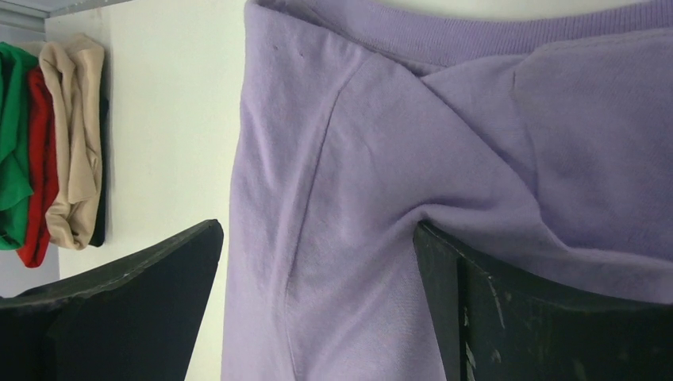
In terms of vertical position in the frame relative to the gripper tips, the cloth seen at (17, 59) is further up.
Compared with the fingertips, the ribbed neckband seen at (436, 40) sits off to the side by 0.049 m right.
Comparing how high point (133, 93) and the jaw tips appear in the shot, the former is higher.
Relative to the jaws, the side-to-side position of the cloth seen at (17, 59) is 0.297 m left.
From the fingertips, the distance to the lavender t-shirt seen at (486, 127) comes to 0.080 m.
